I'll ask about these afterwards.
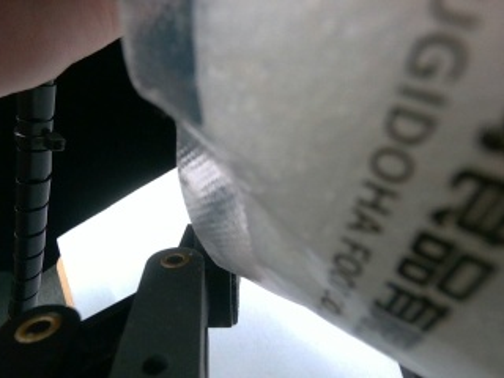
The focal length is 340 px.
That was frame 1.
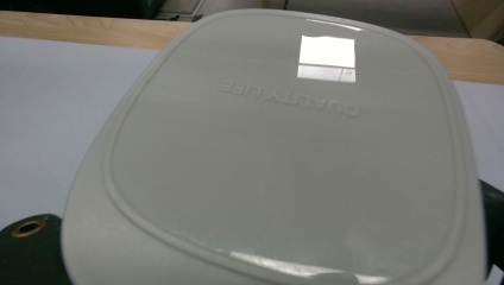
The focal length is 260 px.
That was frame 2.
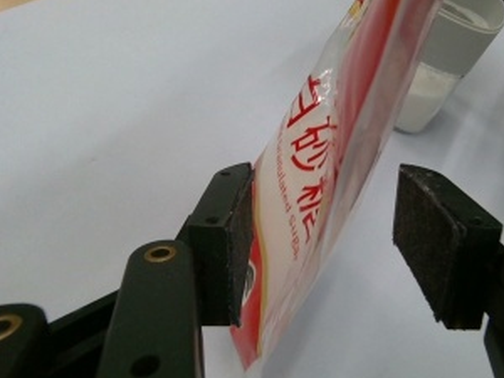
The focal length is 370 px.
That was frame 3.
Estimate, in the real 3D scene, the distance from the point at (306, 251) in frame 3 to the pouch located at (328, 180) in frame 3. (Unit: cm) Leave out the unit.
2.6

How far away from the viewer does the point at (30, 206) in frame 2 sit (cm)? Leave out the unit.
16.7

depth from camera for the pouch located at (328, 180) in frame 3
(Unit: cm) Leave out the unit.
12.1

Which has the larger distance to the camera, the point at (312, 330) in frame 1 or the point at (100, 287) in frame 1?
point at (100, 287) in frame 1

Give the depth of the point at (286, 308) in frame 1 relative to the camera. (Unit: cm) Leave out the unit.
25.1

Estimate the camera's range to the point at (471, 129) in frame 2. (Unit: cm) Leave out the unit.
18.9

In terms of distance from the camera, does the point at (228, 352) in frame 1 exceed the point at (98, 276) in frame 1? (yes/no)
no

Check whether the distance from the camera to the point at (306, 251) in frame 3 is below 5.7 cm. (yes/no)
no

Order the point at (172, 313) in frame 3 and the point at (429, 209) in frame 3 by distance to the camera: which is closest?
point at (172, 313) in frame 3

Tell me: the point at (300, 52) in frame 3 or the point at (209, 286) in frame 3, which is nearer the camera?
point at (209, 286) in frame 3

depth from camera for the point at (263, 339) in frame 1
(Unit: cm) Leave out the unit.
23.8

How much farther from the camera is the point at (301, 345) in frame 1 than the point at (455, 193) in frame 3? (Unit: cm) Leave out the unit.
14.4

